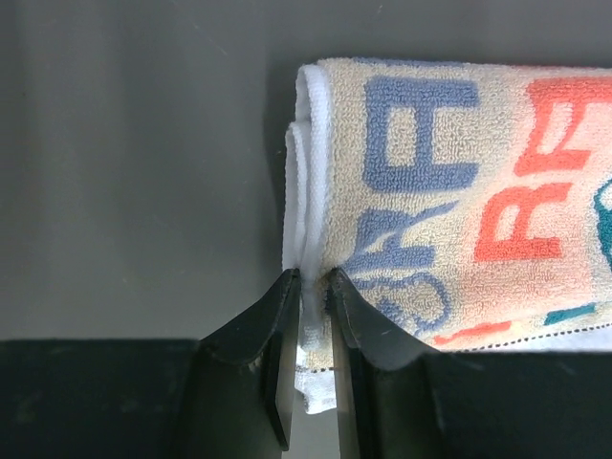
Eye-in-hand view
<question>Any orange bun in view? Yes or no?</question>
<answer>no</answer>
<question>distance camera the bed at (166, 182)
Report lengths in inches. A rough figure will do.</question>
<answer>I don't see the bed anywhere in the frame.</answer>
